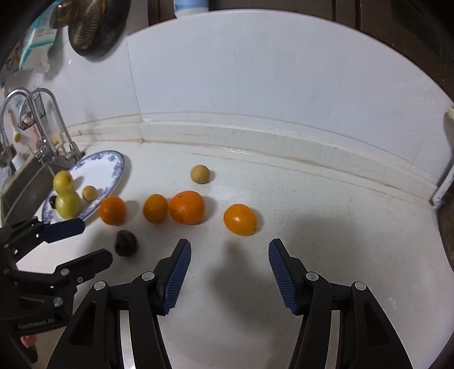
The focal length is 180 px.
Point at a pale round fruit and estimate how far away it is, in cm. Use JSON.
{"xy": [199, 173], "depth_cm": 23.1}
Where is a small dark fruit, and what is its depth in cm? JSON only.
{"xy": [126, 246], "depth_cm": 15.6}
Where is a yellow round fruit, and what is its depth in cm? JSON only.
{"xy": [88, 192], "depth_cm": 21.1}
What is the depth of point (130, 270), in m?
0.156
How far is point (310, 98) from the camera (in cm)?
21.3
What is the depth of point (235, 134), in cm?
28.3
